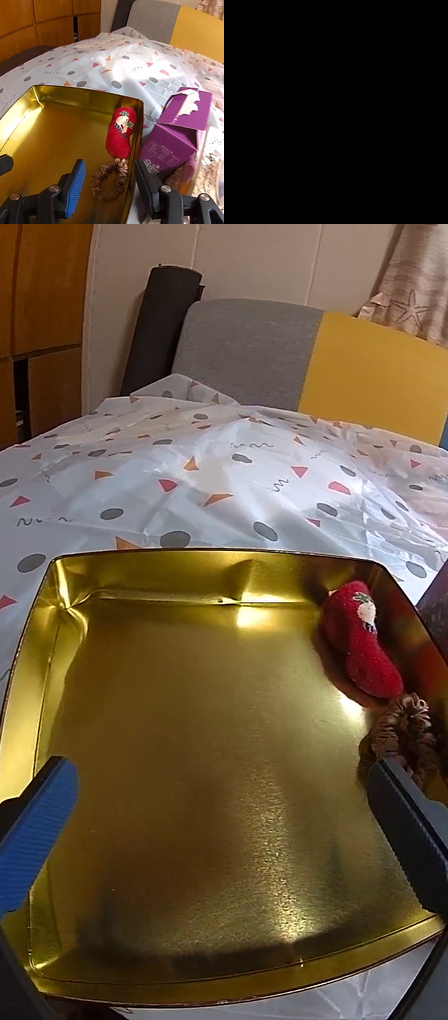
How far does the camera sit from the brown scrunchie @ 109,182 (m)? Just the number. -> 0.195
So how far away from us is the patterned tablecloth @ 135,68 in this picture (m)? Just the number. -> 0.461
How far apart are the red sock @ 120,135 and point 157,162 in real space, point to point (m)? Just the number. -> 0.083
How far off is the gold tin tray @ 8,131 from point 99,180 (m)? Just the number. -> 0.232
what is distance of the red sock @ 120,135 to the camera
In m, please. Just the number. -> 0.235
